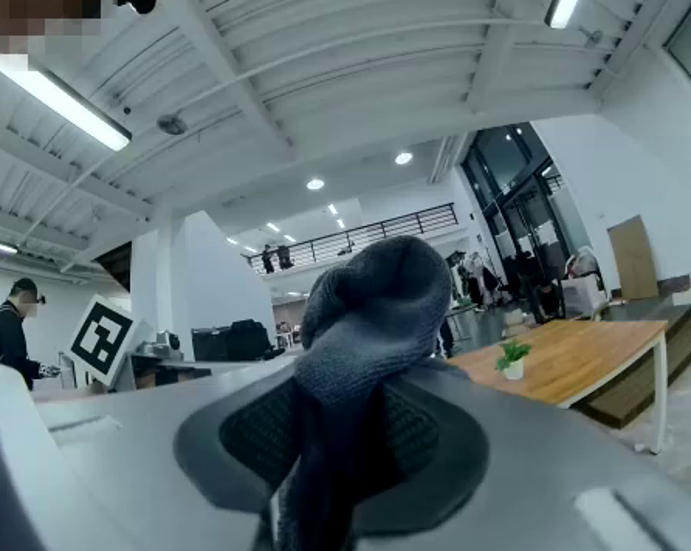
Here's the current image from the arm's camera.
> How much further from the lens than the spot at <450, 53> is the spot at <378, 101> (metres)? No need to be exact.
The spot at <378, 101> is farther by 0.5 m.
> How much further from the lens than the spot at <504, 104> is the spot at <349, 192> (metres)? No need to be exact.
The spot at <349, 192> is farther by 5.4 m.
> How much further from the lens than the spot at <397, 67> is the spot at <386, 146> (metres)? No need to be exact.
The spot at <386, 146> is farther by 0.7 m.
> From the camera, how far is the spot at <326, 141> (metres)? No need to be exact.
2.0 m.
